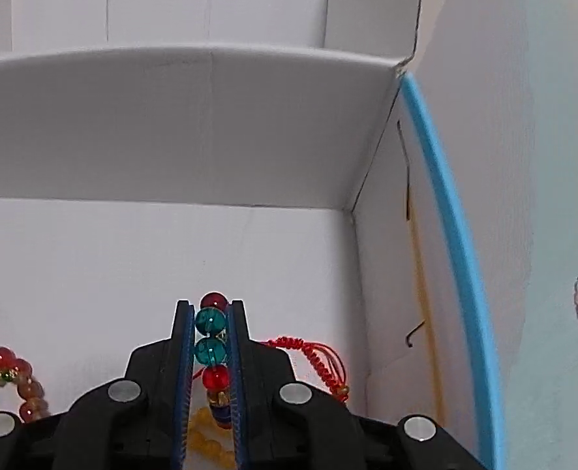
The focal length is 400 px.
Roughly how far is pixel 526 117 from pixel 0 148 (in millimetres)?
495

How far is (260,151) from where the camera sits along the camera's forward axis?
0.225 meters

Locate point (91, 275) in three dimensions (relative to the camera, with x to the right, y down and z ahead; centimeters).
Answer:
(-12.1, 2.6, 22.7)

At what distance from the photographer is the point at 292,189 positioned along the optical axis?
0.839 feet

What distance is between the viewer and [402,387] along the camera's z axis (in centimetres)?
16.9

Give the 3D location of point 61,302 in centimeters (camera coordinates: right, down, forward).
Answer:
(-13.7, 4.3, 21.5)

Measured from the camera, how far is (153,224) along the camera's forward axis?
0.826 ft

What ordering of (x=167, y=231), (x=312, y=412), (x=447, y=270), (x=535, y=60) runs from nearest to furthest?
(x=312, y=412), (x=447, y=270), (x=167, y=231), (x=535, y=60)

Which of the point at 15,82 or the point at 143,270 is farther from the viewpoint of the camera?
the point at 143,270

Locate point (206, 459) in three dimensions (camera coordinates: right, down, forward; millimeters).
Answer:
(-38, 118, 184)

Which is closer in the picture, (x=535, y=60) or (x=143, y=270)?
(x=143, y=270)

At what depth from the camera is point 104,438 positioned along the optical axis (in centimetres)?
5.8

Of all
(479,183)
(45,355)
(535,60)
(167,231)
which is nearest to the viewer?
(45,355)

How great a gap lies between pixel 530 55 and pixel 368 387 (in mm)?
535

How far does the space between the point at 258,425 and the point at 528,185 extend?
0.350m

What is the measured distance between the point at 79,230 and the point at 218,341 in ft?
0.578

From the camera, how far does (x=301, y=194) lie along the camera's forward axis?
25.9 centimetres

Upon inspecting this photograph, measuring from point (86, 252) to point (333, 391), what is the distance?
17.4 cm

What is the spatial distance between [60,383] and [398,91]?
23.9 centimetres

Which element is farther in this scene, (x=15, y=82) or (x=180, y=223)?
(x=180, y=223)

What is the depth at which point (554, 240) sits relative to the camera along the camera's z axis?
292 millimetres

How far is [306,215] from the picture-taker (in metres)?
0.270

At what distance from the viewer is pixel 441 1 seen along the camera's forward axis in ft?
1.724
